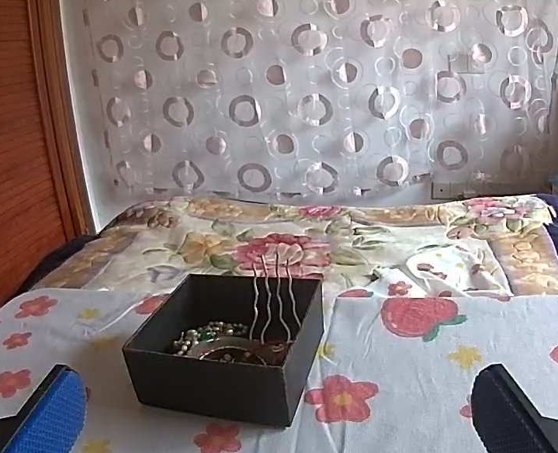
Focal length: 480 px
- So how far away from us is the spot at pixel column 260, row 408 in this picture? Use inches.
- 12.5 in
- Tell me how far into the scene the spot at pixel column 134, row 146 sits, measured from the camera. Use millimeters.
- 2298 mm
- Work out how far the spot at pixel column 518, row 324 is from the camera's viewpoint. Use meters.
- 0.400 m
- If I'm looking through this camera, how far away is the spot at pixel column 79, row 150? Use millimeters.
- 2325 mm
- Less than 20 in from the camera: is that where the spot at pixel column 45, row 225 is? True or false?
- false
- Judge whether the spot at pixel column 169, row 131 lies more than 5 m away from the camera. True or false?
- false
